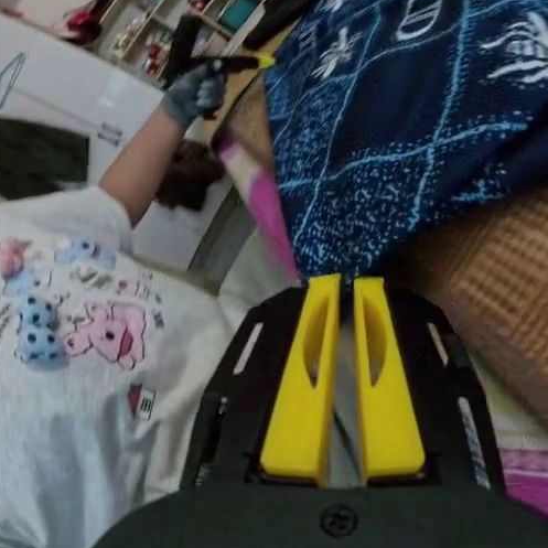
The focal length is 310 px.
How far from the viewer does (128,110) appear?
212.7 cm

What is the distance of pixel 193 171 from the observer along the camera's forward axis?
100.06 inches

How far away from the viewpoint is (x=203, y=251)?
3.074 metres

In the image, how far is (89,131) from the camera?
6.945 feet
